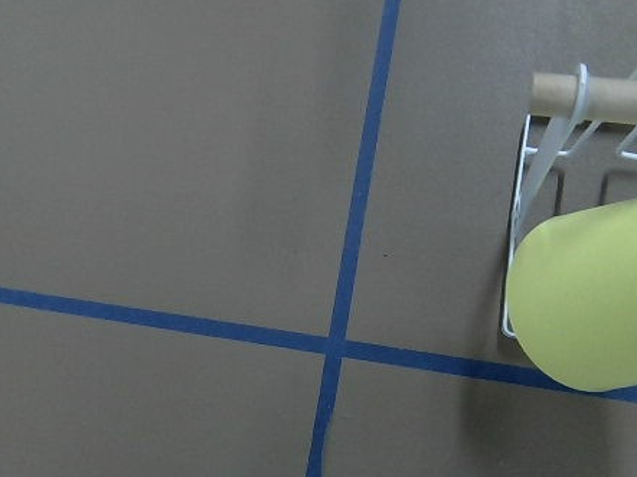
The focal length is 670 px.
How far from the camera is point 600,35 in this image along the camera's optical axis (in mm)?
389

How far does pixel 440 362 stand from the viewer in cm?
37.0

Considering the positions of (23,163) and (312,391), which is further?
(23,163)

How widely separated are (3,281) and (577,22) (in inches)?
15.34

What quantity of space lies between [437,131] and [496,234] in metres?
0.071

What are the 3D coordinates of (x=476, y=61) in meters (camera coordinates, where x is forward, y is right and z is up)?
(0.400, 0.095, 0.107)

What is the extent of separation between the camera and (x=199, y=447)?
0.386 m

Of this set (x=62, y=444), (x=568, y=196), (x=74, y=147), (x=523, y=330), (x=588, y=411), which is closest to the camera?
(x=523, y=330)

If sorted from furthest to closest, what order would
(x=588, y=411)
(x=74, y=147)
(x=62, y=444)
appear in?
(x=74, y=147)
(x=62, y=444)
(x=588, y=411)

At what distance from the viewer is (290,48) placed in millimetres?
425

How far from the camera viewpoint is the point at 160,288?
0.410 meters

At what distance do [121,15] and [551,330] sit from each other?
351 mm

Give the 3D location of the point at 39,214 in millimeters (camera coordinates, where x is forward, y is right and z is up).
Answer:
(436, -180, 16)

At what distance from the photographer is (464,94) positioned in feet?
1.305

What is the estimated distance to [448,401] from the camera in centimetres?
36.5

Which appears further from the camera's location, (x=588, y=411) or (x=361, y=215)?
(x=361, y=215)

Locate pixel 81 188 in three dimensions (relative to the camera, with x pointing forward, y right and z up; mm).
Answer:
(434, -152, 32)

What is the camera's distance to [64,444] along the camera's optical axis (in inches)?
15.83

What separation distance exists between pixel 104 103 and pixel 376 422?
0.881 feet

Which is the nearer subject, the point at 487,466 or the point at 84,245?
the point at 487,466

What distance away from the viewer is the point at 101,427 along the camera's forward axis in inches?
15.74

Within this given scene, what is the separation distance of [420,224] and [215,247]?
0.125 m

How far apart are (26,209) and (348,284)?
0.217 meters
